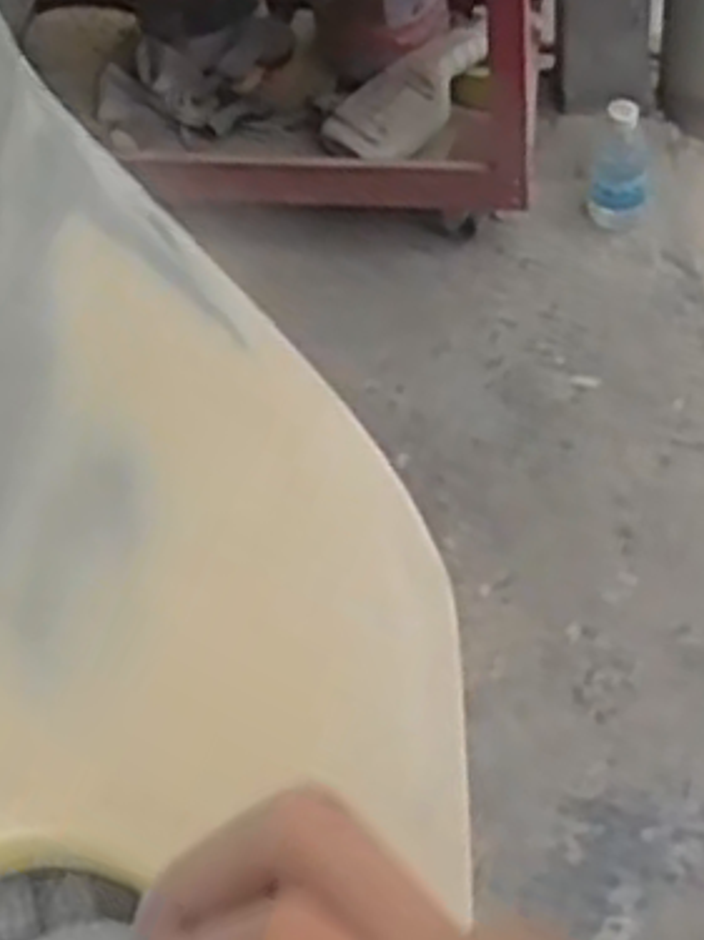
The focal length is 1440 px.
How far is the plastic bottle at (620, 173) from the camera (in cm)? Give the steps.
Endpoints: (617, 98), (616, 230)
True span ≈ 14.9 cm
Span in pixels = √((617 − 616)² + (230 − 98)²) = 132 px
Depth = focal length × true span ÷ span in pixels = 1440 × 14.9 ÷ 132 = 162.5 cm
